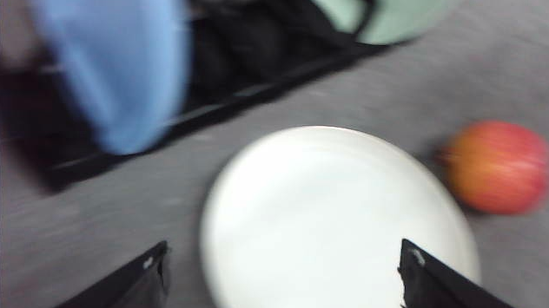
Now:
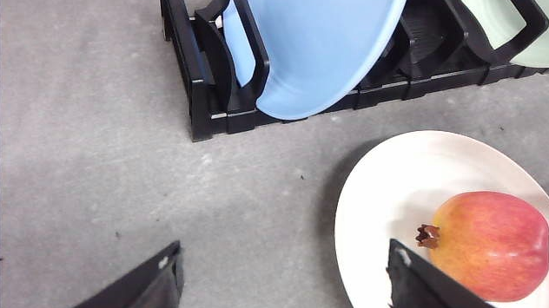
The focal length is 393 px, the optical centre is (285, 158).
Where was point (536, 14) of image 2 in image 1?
out of view
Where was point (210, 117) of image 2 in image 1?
[52, 170]
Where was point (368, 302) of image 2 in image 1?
out of view
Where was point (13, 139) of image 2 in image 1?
out of view
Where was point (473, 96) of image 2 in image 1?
[340, 83]
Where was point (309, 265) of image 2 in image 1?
[192, 294]
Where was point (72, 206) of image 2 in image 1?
out of view
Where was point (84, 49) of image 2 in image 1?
out of view
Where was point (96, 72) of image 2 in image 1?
out of view
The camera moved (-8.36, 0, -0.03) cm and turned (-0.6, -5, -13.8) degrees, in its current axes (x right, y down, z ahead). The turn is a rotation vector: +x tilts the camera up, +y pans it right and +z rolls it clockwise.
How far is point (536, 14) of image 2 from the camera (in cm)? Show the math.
Match in image 1: out of view, so can't triangulate
Estimated depth ~ 36.6 cm
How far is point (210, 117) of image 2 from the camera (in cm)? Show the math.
Match in image 1: (52, 170)
Lens distortion: small
Corrected for the turn = (52, 170) rotated by (0.6, 5, 13.8) degrees = (100, 116)
Disparity in x = 100 - 210 = -110 px
Pixels from centre = 100 - 285 = -185 px
Depth = (focal length * move right - pixels from centre * move ahead) / disparity = (393 * (-8.36) - (-185) * (-0.03)) / (-110) = (-3285.48 - 5.55) / (-110) = -3291.03 / (-110) = 29.9 cm
